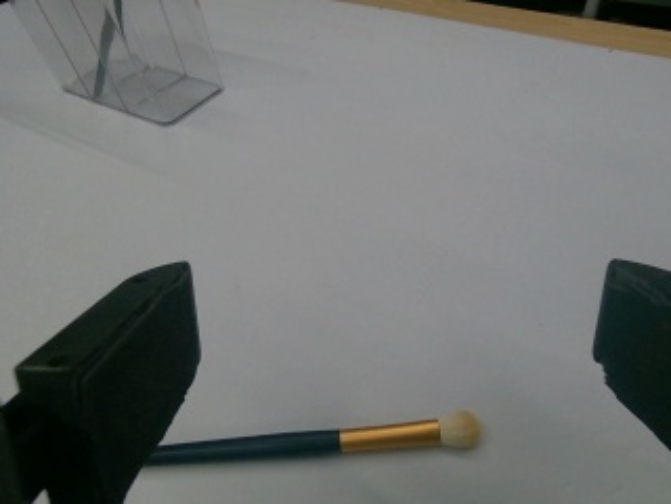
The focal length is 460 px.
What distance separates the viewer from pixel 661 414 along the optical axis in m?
0.074

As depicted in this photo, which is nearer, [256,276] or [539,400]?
[539,400]

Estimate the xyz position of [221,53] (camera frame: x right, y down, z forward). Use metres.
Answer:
(-0.095, -0.165, 0.384)

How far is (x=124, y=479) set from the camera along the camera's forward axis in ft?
0.222

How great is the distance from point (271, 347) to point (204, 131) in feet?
0.580

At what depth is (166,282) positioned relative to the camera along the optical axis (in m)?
0.083

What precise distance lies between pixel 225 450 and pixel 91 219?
0.163 m

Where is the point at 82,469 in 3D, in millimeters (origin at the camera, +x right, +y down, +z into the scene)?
(-34, 29, 62)

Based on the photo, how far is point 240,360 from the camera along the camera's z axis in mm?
188

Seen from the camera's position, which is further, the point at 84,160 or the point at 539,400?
the point at 84,160

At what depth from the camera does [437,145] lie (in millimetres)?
272

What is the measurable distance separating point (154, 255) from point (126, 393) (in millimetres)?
177

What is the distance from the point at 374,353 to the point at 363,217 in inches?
3.13

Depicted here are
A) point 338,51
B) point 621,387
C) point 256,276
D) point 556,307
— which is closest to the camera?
point 621,387

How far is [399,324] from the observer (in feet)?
0.627

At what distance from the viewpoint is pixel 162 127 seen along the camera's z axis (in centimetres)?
31.5

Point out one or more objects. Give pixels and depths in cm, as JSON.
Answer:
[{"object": "loose makeup brush", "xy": [332, 439], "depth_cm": 15.6}]

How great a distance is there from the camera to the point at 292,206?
248mm
